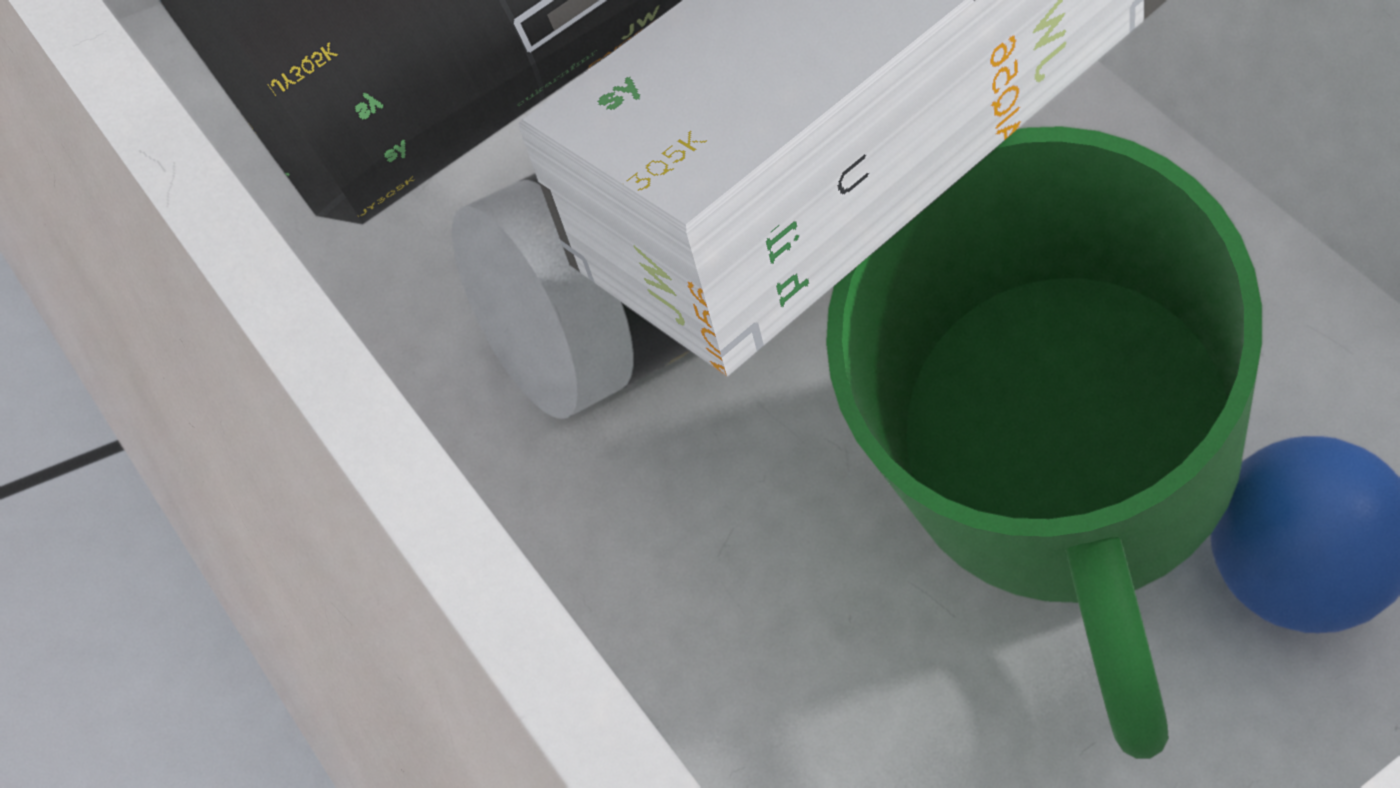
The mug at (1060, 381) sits 0.367 m from the camera.
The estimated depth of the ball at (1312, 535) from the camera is 0.339 m.
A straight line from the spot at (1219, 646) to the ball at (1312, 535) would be 0.039 m long.
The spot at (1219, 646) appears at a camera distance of 0.366 m.
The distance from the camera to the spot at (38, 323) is 0.409 m.
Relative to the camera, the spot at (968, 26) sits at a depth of 0.276 m.
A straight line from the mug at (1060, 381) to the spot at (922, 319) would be 0.036 m long.
